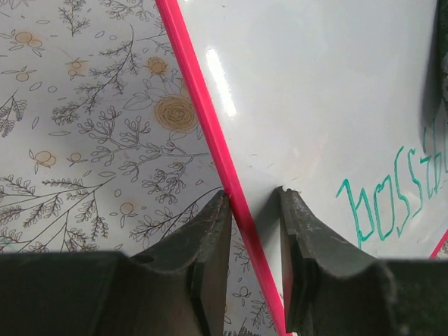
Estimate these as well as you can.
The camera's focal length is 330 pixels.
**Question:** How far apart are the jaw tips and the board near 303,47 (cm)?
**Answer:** around 6.9 cm

